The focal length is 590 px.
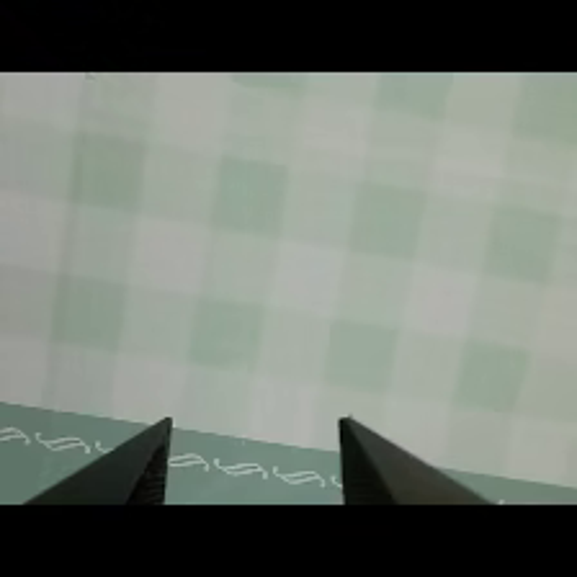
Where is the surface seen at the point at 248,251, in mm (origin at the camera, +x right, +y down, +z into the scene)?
(-1, -40, 333)

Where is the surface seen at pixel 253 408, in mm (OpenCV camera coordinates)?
(2, 50, 345)

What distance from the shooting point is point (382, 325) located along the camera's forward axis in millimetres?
343

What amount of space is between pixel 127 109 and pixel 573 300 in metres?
0.276

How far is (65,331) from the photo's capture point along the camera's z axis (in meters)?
0.333

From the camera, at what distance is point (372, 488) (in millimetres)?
160

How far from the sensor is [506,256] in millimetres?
341

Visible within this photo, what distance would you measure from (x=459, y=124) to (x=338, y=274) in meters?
0.106

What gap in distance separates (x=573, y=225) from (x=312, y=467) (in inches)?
8.07

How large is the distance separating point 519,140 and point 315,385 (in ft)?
0.588

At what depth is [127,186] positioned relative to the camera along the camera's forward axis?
1.066ft

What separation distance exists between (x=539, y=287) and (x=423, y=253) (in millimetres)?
72

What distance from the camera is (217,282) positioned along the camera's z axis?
1.098ft

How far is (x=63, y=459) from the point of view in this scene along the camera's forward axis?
341 millimetres

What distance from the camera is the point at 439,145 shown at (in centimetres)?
33.1

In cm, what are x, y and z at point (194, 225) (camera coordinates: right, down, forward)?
(-3.1, -5.4, 33.0)

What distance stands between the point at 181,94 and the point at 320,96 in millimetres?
76

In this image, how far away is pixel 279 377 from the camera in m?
0.344
